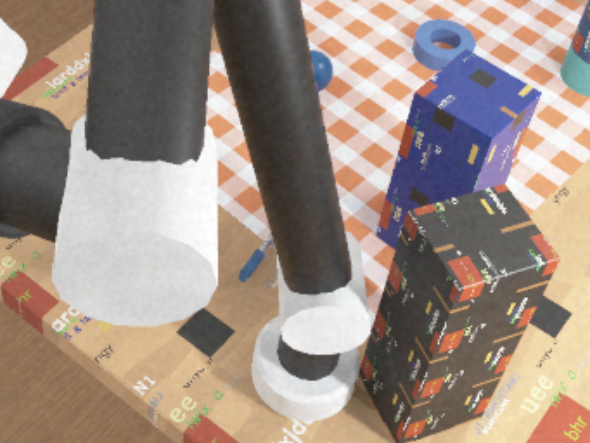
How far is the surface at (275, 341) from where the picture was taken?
82.8 cm.
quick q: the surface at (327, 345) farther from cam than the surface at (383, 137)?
No.
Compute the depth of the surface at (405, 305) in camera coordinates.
73.9 cm.
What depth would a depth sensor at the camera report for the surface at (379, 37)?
111.6 cm.
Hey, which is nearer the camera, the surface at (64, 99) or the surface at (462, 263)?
The surface at (462, 263).
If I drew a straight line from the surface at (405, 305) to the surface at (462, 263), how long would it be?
7.8 cm.
